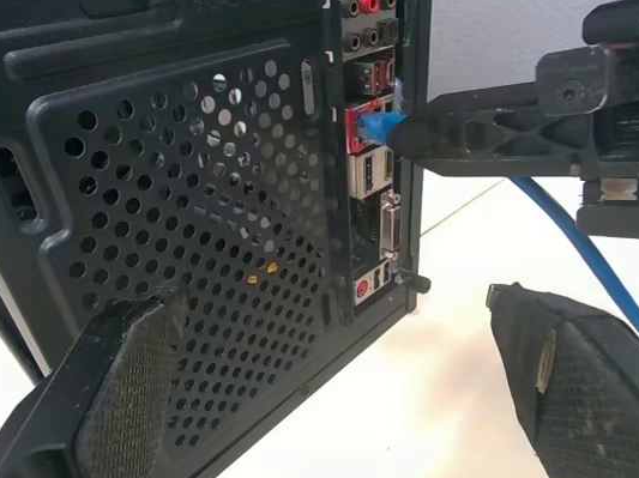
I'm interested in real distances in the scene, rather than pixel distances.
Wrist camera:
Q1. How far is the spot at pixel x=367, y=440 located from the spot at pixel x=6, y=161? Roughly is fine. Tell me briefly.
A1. Somewhere around 179 mm.

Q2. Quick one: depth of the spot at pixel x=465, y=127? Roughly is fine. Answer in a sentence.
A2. That's 153 mm.

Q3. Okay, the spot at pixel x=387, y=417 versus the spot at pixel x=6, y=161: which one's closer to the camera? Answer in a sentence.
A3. The spot at pixel x=6, y=161 is closest.

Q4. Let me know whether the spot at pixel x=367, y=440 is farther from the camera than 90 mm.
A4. yes

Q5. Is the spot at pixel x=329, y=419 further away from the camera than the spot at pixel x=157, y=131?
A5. yes

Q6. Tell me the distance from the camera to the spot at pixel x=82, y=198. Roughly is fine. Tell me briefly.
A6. Close to 123 mm.

